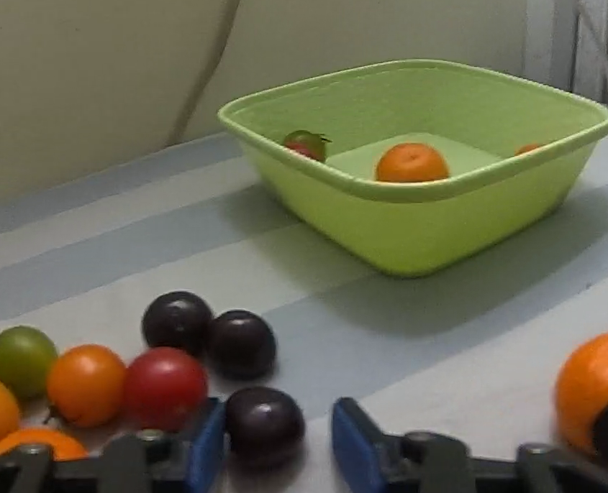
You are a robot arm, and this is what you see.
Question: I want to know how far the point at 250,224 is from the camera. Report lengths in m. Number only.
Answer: 0.283

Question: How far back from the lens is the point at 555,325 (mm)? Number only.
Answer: 194

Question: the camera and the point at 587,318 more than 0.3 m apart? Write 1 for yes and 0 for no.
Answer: 0

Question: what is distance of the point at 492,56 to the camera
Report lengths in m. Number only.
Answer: 0.561

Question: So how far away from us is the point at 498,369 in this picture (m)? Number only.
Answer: 0.179

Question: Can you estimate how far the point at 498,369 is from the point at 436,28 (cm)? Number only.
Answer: 42.9

